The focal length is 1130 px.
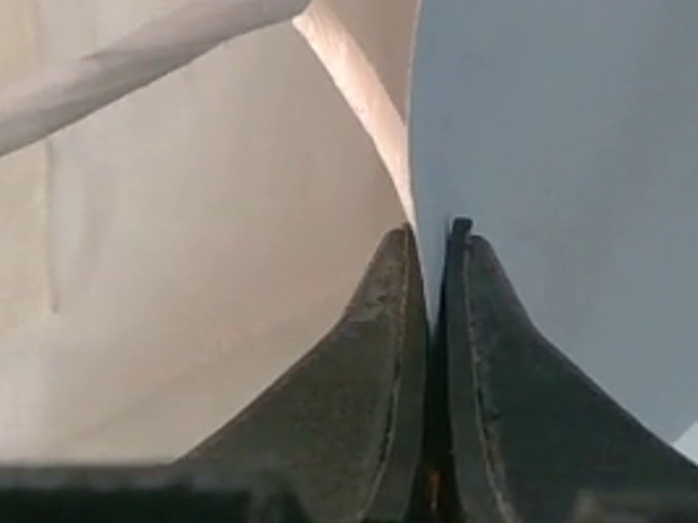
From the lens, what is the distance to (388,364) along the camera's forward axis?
0.101 meters

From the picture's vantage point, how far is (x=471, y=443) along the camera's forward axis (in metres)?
0.084

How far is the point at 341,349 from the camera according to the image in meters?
0.105

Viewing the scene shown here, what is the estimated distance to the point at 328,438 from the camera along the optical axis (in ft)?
0.281

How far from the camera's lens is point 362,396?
3.69 inches

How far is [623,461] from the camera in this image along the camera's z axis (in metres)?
0.079

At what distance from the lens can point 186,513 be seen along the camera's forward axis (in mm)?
35
